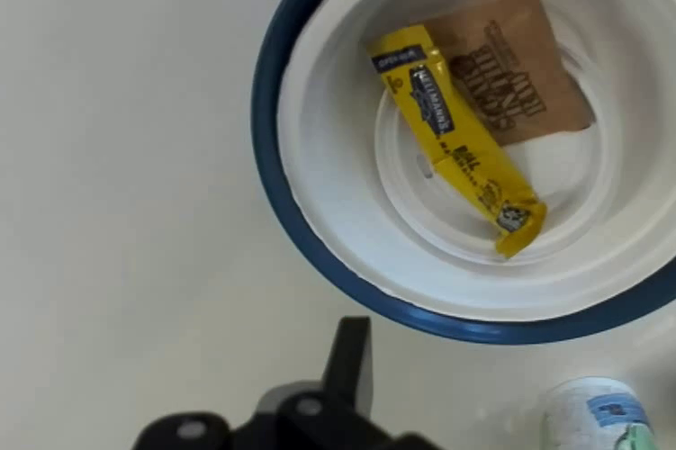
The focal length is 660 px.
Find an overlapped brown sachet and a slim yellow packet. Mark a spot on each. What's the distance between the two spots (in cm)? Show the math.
Overlapped brown sachet: at (526, 71), depth ≈ 22.8 cm
Slim yellow packet: at (463, 145), depth ≈ 24.2 cm
Offset across the image ≈ 3.1 cm
Depth offset = 24.2 - 22.8 = 1.4 cm
Total distance = √(offset across the image² + depth offset²) = √(3.1² + 1.4²) = 3.4 cm
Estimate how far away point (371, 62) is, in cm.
23.5
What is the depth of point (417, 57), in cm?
22.4
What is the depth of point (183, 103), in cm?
28.8
